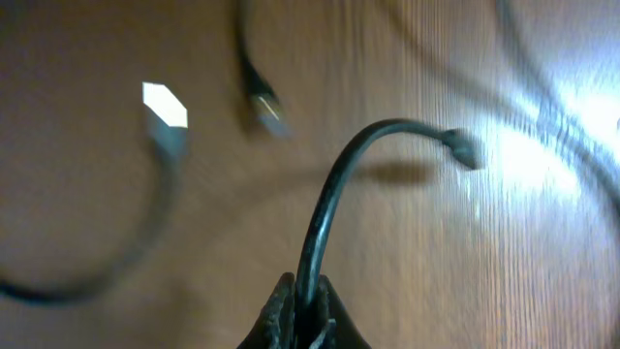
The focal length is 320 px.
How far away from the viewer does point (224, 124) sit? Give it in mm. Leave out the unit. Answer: 192
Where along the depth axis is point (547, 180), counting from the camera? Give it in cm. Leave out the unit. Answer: 17.7
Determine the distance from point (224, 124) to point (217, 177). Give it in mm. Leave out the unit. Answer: 33
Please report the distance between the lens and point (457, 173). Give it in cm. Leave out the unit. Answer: 18.0
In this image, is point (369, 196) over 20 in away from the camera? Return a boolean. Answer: False
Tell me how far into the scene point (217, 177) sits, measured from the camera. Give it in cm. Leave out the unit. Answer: 18.8
